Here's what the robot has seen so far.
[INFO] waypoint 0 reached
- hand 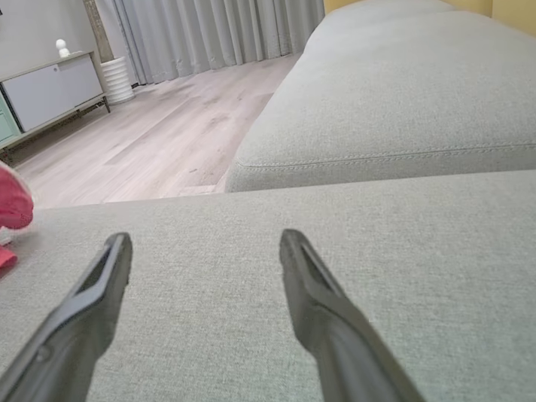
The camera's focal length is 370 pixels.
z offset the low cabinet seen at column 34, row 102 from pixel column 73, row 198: 0.7 m
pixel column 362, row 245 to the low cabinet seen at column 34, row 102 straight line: 2.5 m
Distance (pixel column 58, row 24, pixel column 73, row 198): 2.2 m
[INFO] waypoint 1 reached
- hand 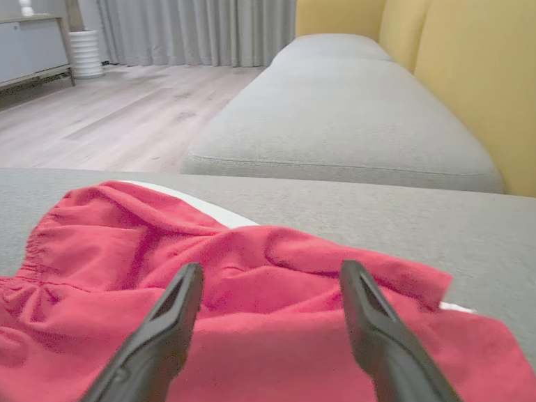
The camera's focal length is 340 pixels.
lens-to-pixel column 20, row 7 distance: 2.6 m
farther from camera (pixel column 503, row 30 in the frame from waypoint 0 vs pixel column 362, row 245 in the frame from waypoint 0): pixel column 503, row 30 in the frame from waypoint 0
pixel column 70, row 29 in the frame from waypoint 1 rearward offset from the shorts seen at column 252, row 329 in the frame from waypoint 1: 2.9 m
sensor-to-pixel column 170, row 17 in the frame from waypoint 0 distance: 3.5 m
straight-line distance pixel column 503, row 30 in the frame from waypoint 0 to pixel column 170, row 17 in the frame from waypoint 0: 3.3 m
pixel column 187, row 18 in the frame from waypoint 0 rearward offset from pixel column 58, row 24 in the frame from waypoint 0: 0.7 m
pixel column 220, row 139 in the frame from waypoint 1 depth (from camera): 0.6 m
